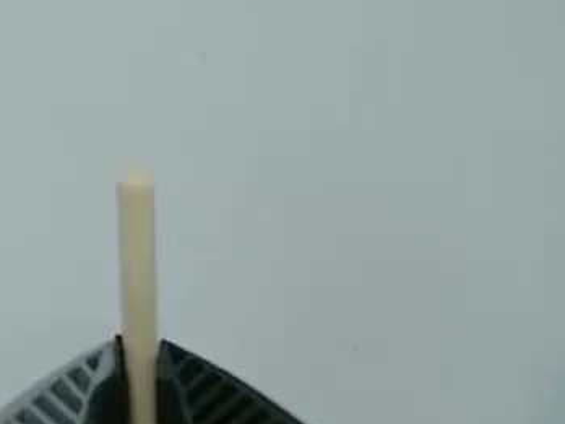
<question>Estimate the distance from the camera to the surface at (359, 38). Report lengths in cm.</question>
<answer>Roughly 36.0 cm</answer>
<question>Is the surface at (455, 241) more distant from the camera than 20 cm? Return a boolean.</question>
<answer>True</answer>
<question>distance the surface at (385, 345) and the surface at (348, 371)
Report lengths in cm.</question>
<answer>Roughly 2.6 cm</answer>
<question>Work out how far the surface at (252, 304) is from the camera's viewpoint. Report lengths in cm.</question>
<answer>Roughly 38.8 cm</answer>
